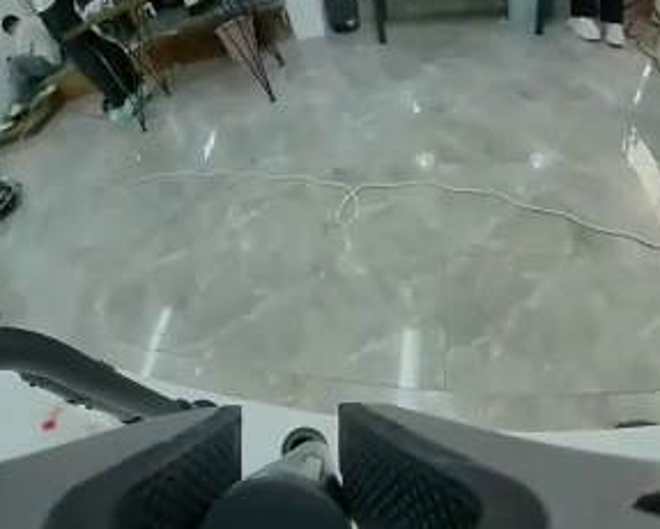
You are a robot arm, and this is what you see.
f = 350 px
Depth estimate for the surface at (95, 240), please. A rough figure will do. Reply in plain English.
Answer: The surface at (95, 240) is at a depth of 1.47 metres.
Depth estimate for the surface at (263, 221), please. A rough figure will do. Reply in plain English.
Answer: The surface at (263, 221) is at a depth of 1.29 metres.
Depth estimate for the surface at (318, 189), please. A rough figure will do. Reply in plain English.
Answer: The surface at (318, 189) is at a depth of 1.33 metres.
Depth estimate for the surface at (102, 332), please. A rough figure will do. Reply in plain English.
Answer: The surface at (102, 332) is at a depth of 1.16 metres.
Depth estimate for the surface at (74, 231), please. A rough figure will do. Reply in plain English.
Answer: The surface at (74, 231) is at a depth of 1.55 metres.
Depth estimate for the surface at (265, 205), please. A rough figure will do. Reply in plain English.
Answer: The surface at (265, 205) is at a depth of 1.34 metres.
